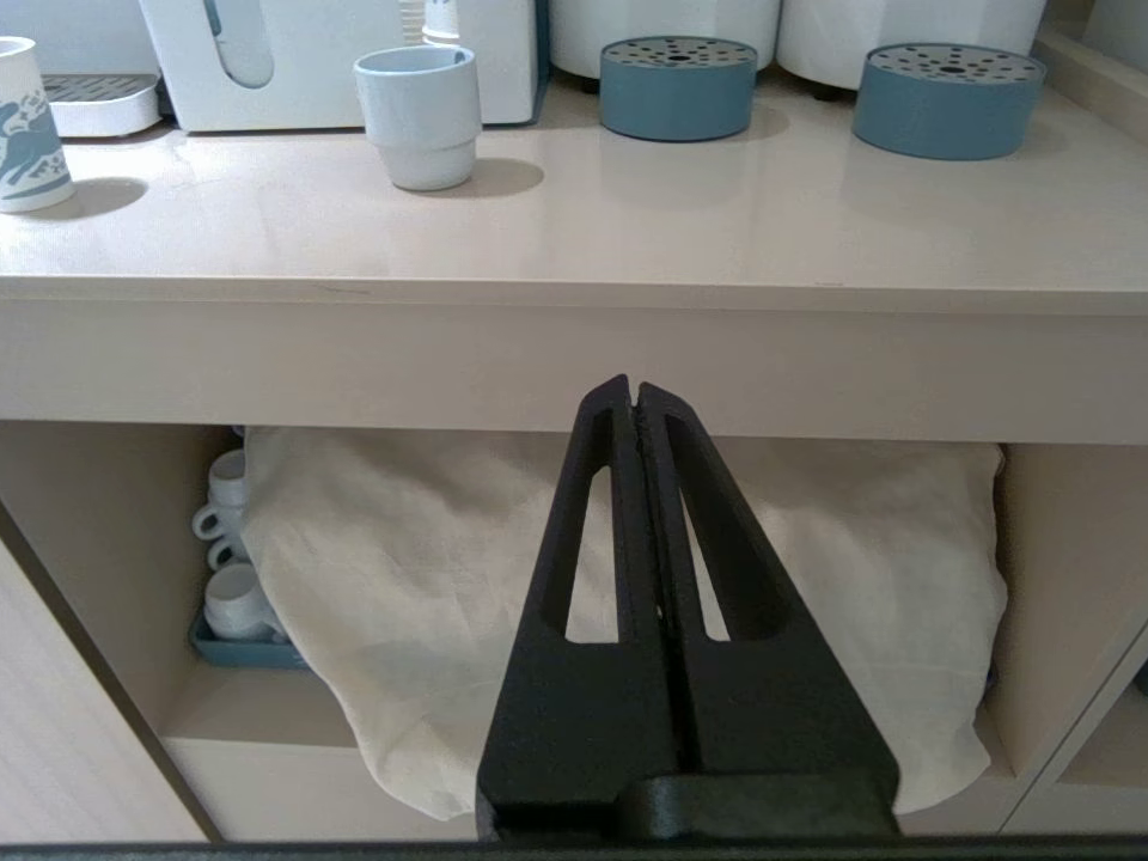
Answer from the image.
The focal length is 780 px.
Depth to the cup at <419, 85>, please. Give it in centimeters. Format: JSON Answer: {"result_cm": 46.0}
How far does the white cloth at <398, 516> lie from the point of view of this shot? Give it in centimeters. Format: JSON Answer: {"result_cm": 72.6}
How much is the width of the cup at <419, 85>? Give it in centimeters. Format: JSON Answer: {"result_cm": 7.2}
